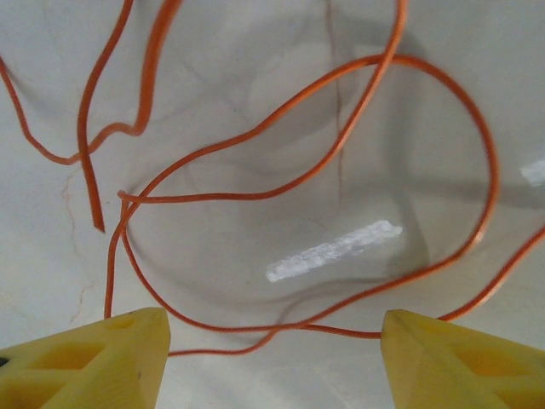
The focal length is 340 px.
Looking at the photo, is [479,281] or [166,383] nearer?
[479,281]

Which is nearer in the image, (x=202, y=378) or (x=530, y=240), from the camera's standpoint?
(x=530, y=240)

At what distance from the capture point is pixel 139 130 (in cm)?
9.9

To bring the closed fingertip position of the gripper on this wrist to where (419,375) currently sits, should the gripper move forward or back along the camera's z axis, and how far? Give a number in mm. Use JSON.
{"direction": "back", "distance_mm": 22}

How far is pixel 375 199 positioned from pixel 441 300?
3.6cm

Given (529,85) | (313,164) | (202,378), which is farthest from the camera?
(202,378)

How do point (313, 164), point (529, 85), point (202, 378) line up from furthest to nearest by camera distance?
point (202, 378) > point (313, 164) > point (529, 85)

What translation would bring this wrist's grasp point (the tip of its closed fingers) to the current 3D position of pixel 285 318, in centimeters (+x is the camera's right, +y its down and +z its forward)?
(0.4, 0.6, 2.4)

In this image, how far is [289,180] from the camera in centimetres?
9.1

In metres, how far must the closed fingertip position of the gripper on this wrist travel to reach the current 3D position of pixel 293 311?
0.022

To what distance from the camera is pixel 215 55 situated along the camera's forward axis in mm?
81

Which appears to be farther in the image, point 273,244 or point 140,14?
point 273,244

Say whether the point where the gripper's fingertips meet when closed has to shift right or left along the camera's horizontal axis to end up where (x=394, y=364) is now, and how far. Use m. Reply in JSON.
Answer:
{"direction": "right", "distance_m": 0.031}

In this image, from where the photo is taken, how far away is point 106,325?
7.8cm

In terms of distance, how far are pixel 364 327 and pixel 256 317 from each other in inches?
1.52

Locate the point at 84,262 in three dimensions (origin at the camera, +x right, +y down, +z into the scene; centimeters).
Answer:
(-7.9, 2.4, 14.0)

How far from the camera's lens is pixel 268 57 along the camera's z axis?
0.254 feet

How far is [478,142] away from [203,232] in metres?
0.080

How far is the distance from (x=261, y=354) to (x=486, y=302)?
0.082 m

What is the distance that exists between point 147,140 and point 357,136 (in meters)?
0.061

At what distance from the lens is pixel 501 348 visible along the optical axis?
0.227ft

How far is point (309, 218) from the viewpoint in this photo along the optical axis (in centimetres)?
9.5

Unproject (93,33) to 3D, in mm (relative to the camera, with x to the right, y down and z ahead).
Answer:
(-47, -46, 88)

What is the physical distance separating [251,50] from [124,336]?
0.071 m

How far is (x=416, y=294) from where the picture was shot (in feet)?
0.314

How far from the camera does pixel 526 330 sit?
90 mm

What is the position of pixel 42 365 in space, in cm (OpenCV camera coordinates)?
(-4.5, 3.2, 6.5)
